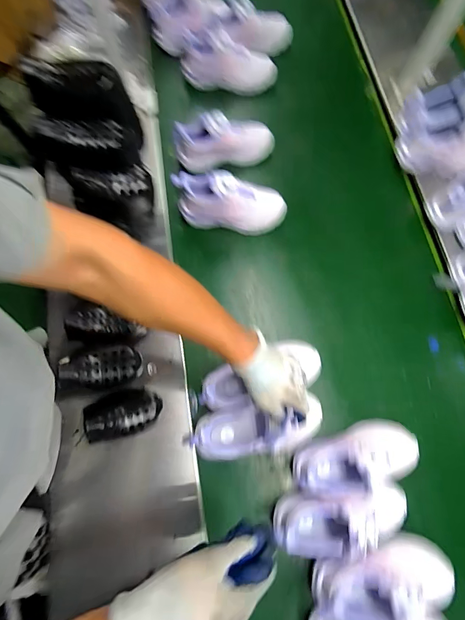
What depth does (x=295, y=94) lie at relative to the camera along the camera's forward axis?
2.816 feet

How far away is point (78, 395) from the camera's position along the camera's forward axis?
61.0cm

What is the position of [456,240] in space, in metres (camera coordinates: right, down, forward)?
(0.493, -0.154, 0.719)

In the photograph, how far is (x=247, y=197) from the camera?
67.8cm

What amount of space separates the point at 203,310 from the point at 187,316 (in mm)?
20

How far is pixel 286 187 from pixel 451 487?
80.3 cm

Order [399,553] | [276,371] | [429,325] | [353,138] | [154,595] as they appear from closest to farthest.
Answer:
1. [154,595]
2. [276,371]
3. [399,553]
4. [429,325]
5. [353,138]

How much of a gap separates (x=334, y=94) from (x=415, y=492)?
3.166ft

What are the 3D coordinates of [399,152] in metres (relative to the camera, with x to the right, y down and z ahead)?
(0.378, -0.357, 0.742)

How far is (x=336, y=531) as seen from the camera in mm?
523

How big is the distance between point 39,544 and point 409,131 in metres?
1.03

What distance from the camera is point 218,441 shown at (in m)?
0.55

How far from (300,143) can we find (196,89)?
30.8cm

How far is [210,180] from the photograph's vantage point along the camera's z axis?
641mm

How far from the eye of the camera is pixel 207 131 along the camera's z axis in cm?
71.7

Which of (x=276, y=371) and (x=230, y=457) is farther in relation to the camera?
(x=230, y=457)

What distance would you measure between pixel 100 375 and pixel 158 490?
0.36m

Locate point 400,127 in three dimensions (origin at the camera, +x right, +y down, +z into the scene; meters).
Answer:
(0.386, -0.418, 0.751)

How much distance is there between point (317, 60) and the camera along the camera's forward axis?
2.807ft

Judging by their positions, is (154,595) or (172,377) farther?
(172,377)

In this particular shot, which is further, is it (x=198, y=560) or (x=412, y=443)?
(x=412, y=443)

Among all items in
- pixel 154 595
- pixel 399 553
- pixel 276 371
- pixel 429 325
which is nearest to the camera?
pixel 154 595

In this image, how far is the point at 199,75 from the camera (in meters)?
0.86
